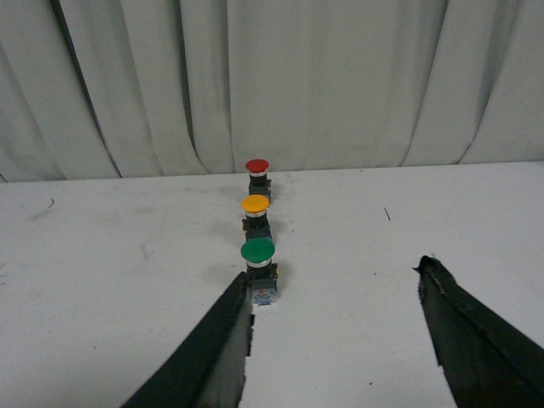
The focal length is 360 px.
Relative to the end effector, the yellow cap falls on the left.
